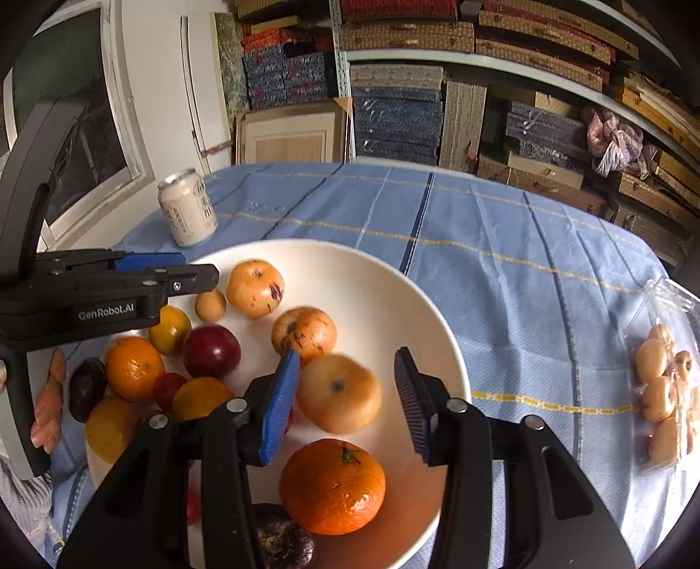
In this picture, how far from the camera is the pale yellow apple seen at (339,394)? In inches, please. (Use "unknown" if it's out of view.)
Estimated at 4.8 inches.
